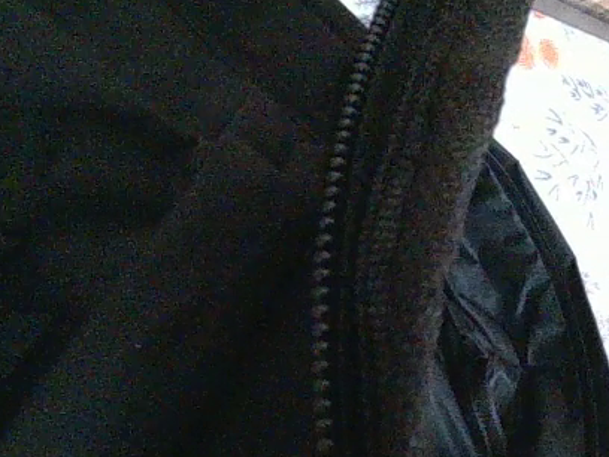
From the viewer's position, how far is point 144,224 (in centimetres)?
18.8

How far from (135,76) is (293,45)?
57mm

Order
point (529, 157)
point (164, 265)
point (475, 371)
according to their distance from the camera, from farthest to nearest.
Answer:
point (529, 157) > point (475, 371) > point (164, 265)

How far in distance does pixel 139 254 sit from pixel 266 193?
0.046 metres

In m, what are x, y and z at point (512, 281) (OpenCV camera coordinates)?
(0.100, 0.025, 0.269)

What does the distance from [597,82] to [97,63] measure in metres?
0.468

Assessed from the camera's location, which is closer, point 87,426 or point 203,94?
point 87,426

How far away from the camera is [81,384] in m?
0.161

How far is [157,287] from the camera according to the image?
17.7 cm

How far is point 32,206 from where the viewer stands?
176 mm

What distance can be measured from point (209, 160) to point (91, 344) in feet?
0.223

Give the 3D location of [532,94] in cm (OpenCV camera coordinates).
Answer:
(18.1, -10.6, 45.4)

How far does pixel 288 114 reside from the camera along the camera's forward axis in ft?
0.704

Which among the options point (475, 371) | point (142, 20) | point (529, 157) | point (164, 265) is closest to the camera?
point (164, 265)

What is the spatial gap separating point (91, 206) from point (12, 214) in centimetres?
2.1

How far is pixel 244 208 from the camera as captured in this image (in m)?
0.195

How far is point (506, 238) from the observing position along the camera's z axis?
0.265 m

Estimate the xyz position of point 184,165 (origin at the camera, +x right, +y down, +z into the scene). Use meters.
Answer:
(-0.038, -0.020, 0.196)

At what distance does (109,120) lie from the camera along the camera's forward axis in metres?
0.188

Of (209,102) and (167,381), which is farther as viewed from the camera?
(209,102)

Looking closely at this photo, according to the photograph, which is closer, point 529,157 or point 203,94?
point 203,94

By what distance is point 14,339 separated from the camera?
0.547 feet

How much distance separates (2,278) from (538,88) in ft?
1.368
